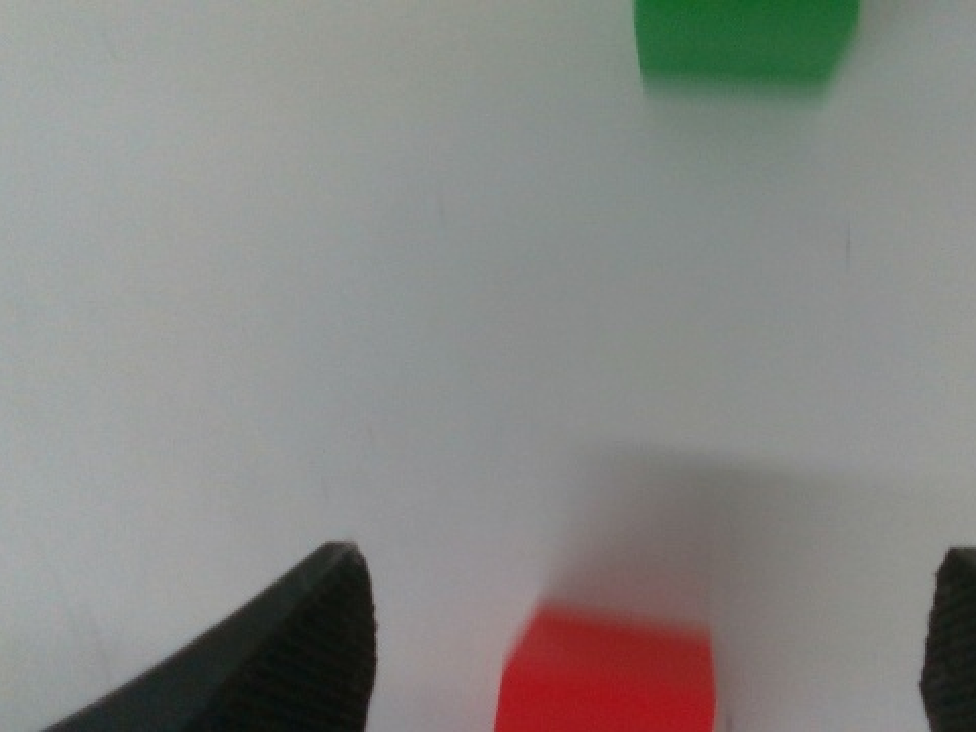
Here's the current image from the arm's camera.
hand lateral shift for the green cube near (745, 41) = 1in to the right
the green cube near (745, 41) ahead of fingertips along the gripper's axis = 5in
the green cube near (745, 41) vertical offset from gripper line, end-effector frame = 3in up
